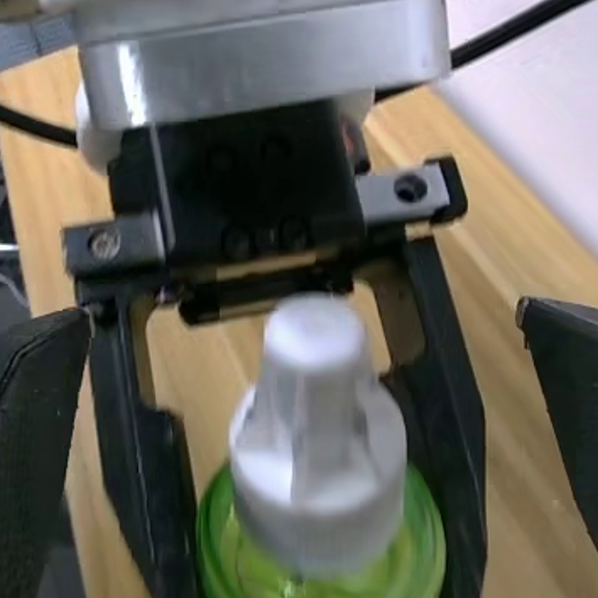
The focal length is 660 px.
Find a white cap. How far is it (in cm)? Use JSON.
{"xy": [316, 433], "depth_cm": 9.0}
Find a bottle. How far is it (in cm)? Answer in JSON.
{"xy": [321, 531], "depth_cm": 9.3}
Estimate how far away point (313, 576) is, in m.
0.098
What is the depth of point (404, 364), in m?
0.135
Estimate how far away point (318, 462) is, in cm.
9.2
